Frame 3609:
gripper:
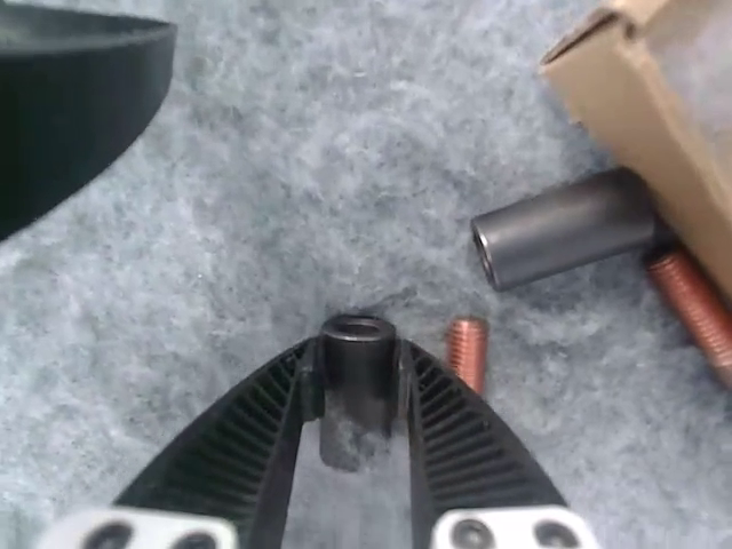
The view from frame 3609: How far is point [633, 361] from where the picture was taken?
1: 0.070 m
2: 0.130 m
2

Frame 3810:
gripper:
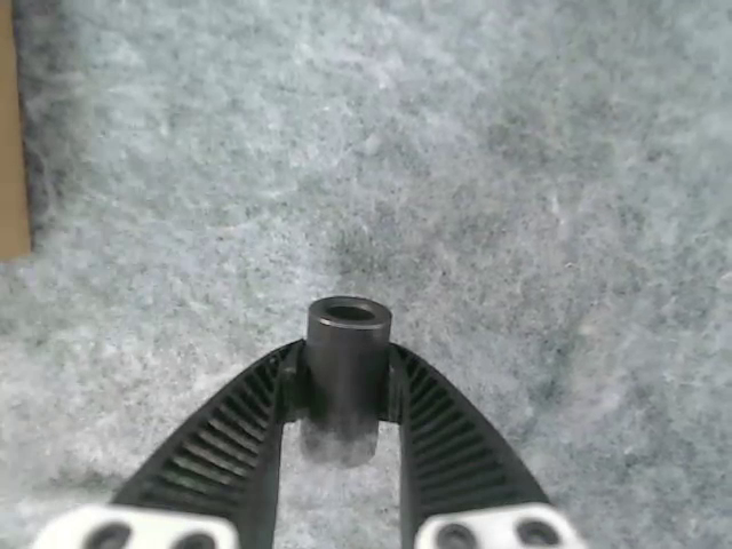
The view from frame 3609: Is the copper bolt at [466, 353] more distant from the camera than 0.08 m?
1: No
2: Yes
2

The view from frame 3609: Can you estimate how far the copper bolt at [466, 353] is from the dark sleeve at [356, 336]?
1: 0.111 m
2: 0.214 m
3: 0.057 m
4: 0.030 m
4

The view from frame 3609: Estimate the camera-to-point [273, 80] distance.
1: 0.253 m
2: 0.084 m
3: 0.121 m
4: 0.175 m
3

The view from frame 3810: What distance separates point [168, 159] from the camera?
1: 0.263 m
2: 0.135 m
2

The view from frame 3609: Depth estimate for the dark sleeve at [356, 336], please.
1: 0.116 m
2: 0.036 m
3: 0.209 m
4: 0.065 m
1

